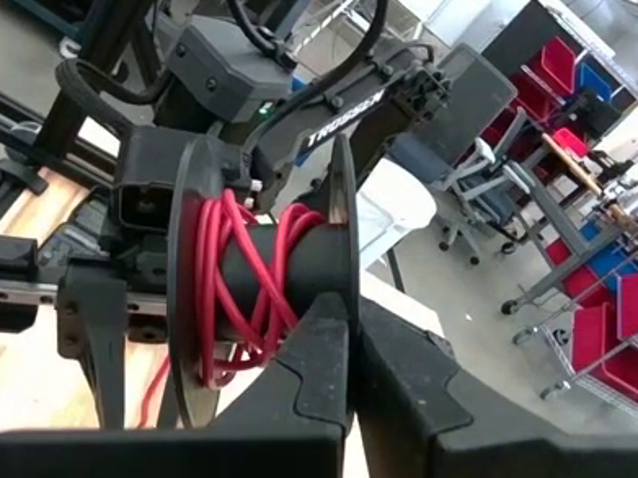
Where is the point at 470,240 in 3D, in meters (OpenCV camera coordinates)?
(1.114, 0.011, 3.936)

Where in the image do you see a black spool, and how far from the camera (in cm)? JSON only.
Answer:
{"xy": [248, 284], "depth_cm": 12.2}

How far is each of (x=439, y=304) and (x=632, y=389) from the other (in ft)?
3.879

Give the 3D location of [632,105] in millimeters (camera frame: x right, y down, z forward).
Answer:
(2852, -1222, 4864)

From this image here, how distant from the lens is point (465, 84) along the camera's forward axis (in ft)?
10.215

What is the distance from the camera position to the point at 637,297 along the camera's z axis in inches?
117.89

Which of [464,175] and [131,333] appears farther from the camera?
[464,175]

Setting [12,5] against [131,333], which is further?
[12,5]

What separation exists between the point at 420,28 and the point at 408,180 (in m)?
3.104

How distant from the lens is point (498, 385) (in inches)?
112.71

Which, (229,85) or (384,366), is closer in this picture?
(384,366)

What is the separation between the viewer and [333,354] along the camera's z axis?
0.078 meters

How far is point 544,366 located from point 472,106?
1.701 metres

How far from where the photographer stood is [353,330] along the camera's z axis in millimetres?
91

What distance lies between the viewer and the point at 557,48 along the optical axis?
4.755 m

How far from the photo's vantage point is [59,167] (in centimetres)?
66.1

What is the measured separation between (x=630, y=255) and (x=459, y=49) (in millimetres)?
1601

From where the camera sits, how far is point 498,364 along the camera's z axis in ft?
9.967
